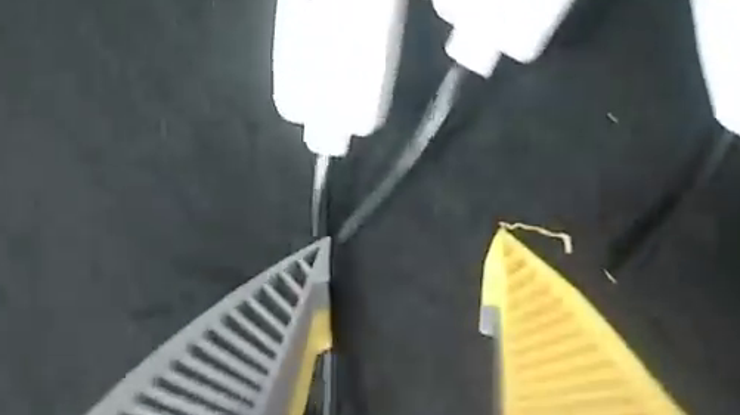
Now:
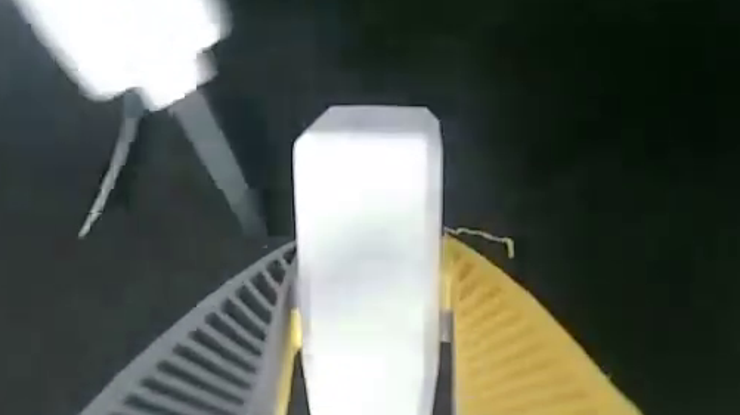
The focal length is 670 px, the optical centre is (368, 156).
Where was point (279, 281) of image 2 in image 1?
on the gripper
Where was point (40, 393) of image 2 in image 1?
out of view
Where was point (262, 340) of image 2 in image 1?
on the gripper
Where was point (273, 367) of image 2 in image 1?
on the gripper
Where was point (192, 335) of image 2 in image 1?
on the gripper
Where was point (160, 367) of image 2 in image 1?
on the gripper
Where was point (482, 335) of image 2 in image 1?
on the gripper
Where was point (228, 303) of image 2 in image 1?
on the gripper
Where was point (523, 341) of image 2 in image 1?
on the gripper
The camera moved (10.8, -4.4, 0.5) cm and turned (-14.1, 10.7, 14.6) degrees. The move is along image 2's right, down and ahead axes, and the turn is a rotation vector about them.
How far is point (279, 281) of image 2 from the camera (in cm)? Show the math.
In image 1: it moves with the camera, so can't triangulate
Depth by eye: about 11.6 cm
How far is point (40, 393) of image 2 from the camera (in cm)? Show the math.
In image 1: out of view, so can't triangulate
Depth by eye: about 20.7 cm
